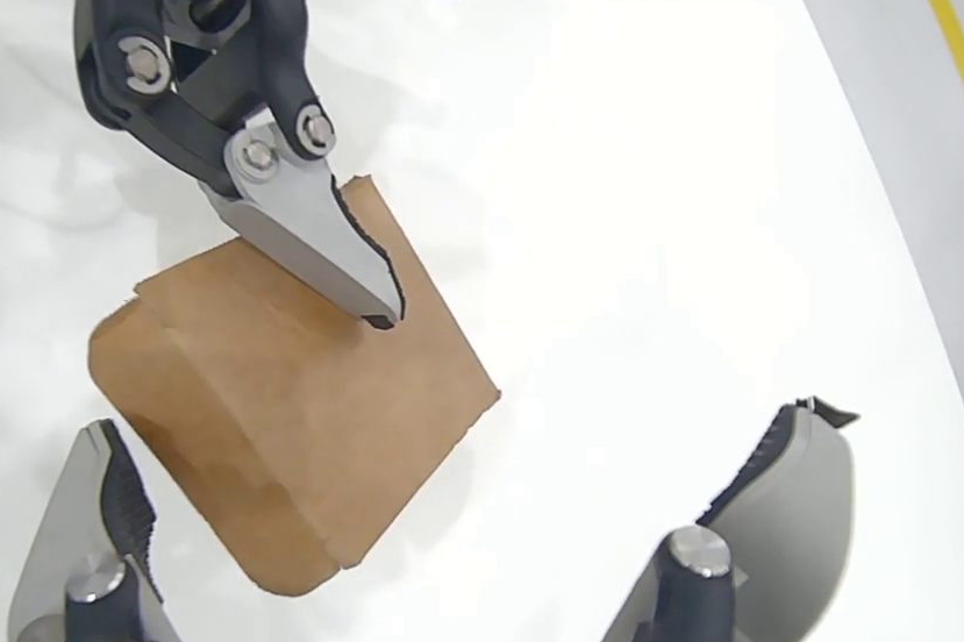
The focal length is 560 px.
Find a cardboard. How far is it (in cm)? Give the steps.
Position in the image: (297, 422)
Endpoints: (213, 249), (383, 531)
Apparent size = √((383 - 213)² + (531 - 249)²) = 329 px
Actual size ≈ 8.0 cm
Distance = focal length · actual size / apparent size = 560 · 8.0 / 329 = 13.6 cm
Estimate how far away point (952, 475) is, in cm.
36.3
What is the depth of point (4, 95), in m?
0.212
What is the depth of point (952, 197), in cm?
126.2
